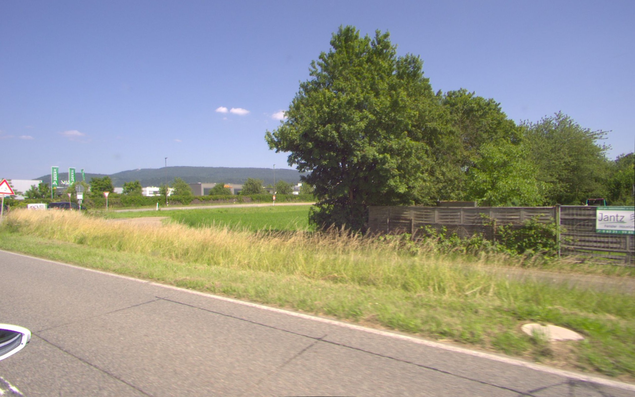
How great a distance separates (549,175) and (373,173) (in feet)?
113

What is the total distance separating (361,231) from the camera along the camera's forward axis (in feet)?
49.7

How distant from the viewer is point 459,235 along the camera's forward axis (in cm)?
1295

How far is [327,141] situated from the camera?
38.3 feet

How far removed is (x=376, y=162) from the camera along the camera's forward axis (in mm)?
12721

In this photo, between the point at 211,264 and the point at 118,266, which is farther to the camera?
the point at 211,264

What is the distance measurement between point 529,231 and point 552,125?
145 ft

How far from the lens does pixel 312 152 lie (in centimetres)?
1264

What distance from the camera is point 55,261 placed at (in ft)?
28.6

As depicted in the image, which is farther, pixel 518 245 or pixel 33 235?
pixel 33 235

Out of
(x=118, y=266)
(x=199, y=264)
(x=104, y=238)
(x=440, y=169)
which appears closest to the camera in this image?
(x=118, y=266)

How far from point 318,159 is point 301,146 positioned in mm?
961

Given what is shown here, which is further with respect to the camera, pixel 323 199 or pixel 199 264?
pixel 323 199

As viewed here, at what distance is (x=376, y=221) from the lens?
1472cm

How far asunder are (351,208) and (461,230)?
15.7 ft

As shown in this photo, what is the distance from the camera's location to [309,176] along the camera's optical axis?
50.3ft

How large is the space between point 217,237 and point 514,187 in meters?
15.1

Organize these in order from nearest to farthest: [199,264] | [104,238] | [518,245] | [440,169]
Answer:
[199,264] < [518,245] < [104,238] < [440,169]

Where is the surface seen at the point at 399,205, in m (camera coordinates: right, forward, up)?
(3.66, 14.65, -0.04)

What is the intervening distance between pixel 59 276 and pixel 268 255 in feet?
14.7

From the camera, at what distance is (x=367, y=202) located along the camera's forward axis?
1509 cm

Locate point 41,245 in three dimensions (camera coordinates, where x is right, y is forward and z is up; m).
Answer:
(-9.69, 11.39, -1.40)

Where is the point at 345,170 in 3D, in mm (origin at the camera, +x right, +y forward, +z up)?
(1203, 14283, 1424)
